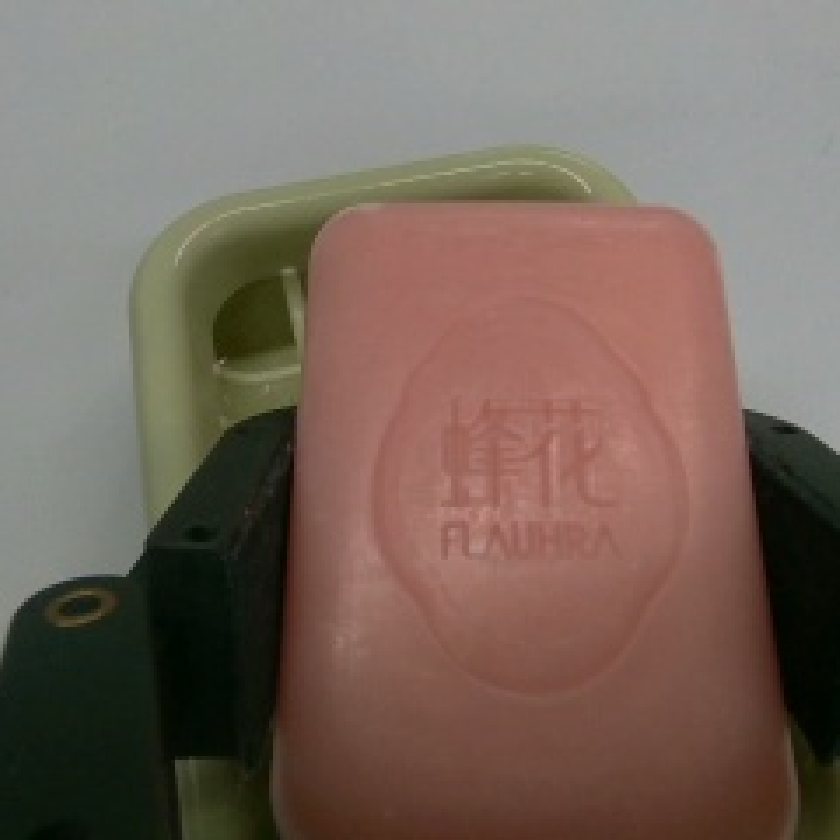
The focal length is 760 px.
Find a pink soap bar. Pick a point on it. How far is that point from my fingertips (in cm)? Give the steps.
Where the fingertips would meet: at (496, 463), depth ~ 11.2 cm
Pink soap bar: at (533, 694), depth ~ 6.4 cm
Forward = object depth - fingertip depth = 6.4 - 11.2 = -4.8 cm
Right of the fingertips ~ -0.1 cm
Down from the fingertips ~ 1.7 cm
Total distance = sqrt(forward**2 + right**2 + down**2) = sqrt((-4.8)**2 + (-0.1)**2 + 1.7**2) = 5.1 cm
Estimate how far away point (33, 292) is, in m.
0.153
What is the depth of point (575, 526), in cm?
6.8
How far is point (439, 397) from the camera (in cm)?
7.2
